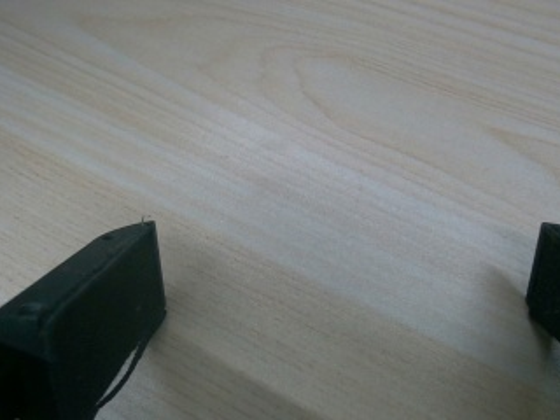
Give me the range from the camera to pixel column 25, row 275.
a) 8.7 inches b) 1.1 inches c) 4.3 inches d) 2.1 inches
c
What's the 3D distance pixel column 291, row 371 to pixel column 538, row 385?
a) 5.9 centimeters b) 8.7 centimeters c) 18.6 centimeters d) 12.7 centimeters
a
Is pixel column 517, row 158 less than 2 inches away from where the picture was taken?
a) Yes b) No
b
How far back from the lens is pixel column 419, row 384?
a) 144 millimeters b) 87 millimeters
b
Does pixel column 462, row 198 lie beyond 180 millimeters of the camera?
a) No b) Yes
a
